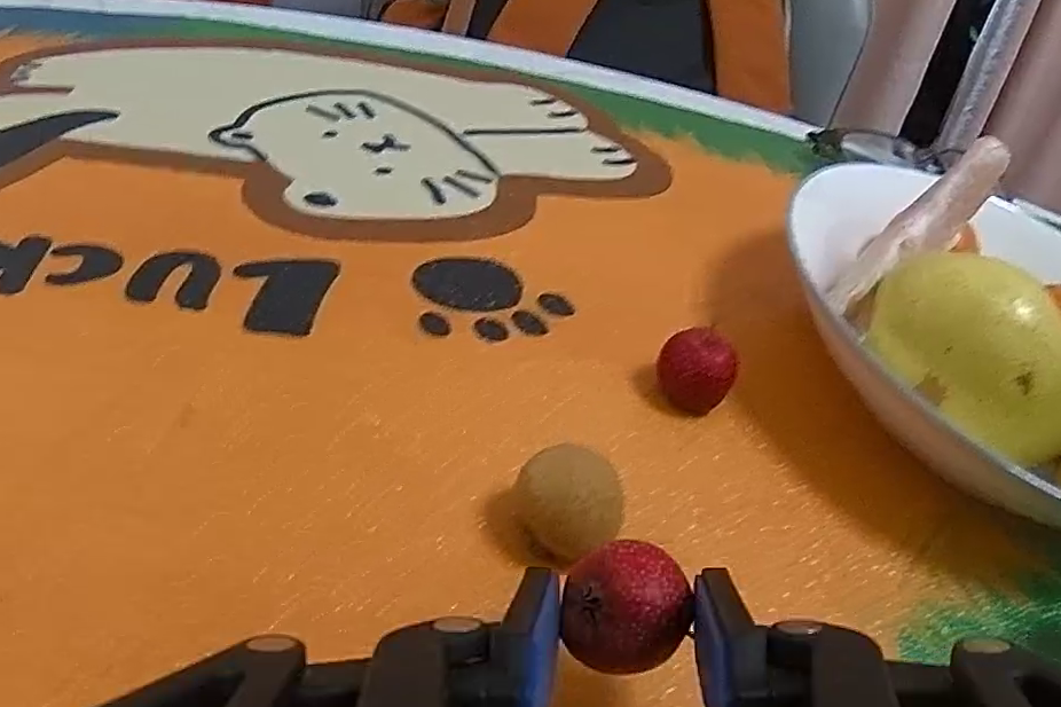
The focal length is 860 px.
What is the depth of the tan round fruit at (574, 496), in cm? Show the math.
Physical size ≈ 2.6 cm
Edge pixels: (522, 526), (618, 472)
Apparent size = sqrt((618 - 522)^2 + (526 - 472)^2) = 110 px
Depth = focal length * physical size / apparent size = 860 * 2.6 / 110 = 20.3 cm
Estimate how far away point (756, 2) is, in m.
0.67
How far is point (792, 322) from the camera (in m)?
0.31
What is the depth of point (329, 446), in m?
0.21
